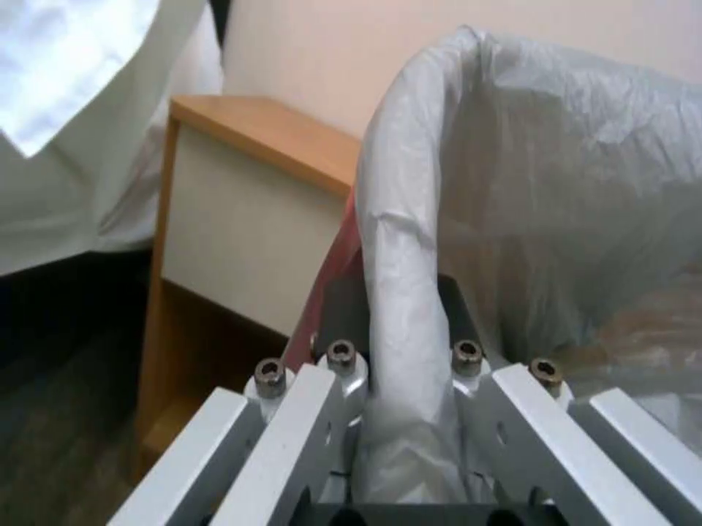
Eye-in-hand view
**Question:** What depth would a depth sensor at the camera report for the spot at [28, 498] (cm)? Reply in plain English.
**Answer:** It's about 46.4 centimeters away.

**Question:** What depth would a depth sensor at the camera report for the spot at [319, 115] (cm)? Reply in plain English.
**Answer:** It's about 68.1 centimeters away.

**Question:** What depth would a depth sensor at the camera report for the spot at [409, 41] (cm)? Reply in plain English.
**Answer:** It's about 63.5 centimeters away.

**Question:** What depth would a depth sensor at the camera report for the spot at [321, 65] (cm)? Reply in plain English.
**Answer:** It's about 65.9 centimeters away.

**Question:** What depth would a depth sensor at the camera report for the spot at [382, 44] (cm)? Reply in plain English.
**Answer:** It's about 64.0 centimeters away.

